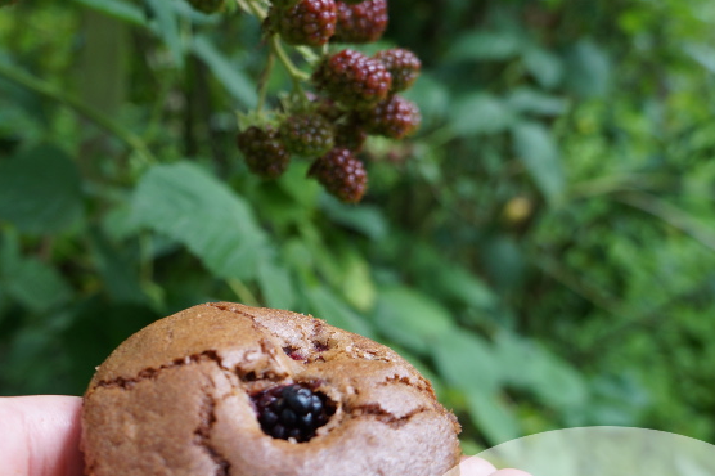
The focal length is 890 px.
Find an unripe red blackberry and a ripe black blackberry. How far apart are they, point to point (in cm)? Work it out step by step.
Unripe red blackberry: at (352, 79), depth ~ 19.8 cm
Ripe black blackberry: at (292, 412), depth ~ 19.7 cm
Offset across the image ~ 7.5 cm
Depth offset = 19.8 - 19.7 = 0.1 cm
Distance = sqrt(offset across the image**2 + depth offset**2) = sqrt(7.5**2 + 0.1**2) = 7.5 cm
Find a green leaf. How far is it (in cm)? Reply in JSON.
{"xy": [201, 219], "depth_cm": 25.9}
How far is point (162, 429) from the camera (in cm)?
19.3
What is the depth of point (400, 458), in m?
0.195
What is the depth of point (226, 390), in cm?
19.8
